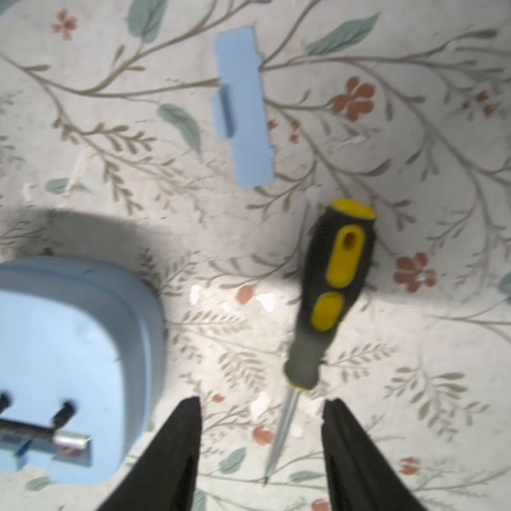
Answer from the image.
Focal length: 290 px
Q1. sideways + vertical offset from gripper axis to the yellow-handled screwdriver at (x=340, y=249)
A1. 2.9 centimetres right, 3.9 centimetres up.

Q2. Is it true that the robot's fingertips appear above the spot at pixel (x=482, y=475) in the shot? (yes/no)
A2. Yes.

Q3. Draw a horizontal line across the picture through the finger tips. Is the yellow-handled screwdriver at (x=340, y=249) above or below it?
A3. Above.

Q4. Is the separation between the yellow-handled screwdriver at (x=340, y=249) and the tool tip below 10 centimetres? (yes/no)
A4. Yes.

